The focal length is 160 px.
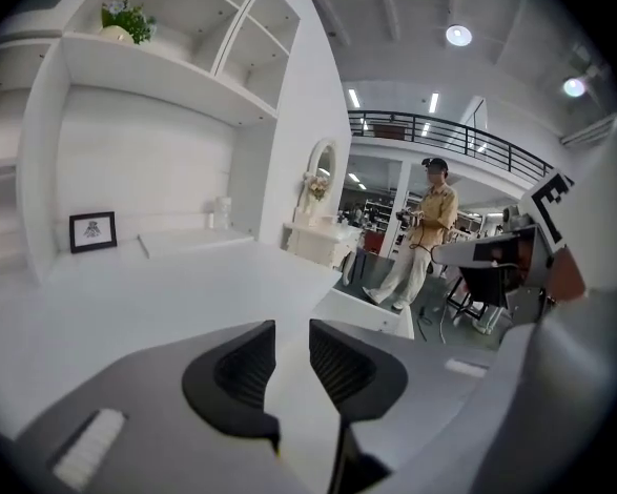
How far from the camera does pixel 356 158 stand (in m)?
4.22

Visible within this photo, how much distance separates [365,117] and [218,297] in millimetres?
5299

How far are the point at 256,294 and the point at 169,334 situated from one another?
0.17 m

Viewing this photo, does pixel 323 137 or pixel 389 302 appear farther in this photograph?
pixel 389 302

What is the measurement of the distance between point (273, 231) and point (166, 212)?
725 millimetres

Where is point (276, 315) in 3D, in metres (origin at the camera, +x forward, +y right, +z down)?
(0.263, -0.054, 0.122)

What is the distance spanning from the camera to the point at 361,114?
3.65 meters

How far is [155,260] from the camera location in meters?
0.30

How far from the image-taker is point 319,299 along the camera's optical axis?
34.9cm

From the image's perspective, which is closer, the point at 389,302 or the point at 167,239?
the point at 167,239

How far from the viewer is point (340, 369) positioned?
0.238 ft

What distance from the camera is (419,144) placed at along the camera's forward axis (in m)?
3.01

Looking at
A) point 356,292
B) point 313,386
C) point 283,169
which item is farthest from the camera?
point 356,292

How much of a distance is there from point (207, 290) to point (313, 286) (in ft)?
0.81

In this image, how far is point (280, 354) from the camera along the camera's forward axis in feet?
1.02

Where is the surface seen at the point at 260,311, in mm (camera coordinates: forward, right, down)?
(262, -84, 116)

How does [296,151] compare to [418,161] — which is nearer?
[296,151]

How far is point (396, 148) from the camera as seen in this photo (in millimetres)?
3324

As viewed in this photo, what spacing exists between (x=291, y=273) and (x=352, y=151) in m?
4.47

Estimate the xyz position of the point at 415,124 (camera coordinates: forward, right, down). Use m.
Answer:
(3.052, 2.789, -3.059)

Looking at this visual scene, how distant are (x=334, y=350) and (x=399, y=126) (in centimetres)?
504.1

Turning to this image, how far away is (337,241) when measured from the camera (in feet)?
3.44

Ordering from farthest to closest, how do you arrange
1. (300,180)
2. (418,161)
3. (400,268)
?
(418,161), (400,268), (300,180)
